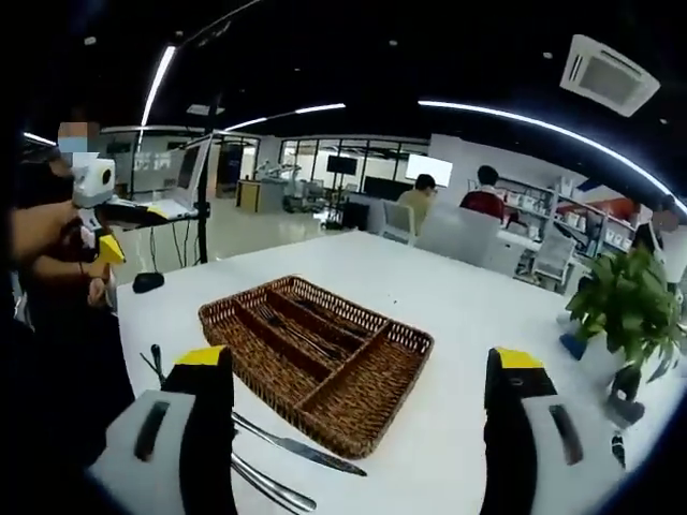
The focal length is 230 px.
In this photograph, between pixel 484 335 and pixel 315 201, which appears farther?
pixel 315 201

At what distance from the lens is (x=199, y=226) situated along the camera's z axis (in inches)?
28.27

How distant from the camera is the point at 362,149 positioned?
4.793 metres

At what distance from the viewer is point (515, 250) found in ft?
7.153

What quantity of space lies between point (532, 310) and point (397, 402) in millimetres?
684

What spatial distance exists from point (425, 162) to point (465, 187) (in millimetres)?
1930

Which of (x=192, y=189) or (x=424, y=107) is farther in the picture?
(x=424, y=107)

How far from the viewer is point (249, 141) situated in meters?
4.897

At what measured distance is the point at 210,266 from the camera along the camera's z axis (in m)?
0.584

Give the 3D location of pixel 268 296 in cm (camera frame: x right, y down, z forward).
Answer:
(-18.8, 9.7, 45.7)

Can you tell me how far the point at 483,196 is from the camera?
175.8 cm

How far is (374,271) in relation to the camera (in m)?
0.753

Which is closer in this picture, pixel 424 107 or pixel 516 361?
pixel 516 361

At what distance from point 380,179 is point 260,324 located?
459.4 cm

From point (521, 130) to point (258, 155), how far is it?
5.902 m

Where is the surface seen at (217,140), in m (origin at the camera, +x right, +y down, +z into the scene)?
(-3.488, -2.808, 4.415)

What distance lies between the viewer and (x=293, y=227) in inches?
156.36
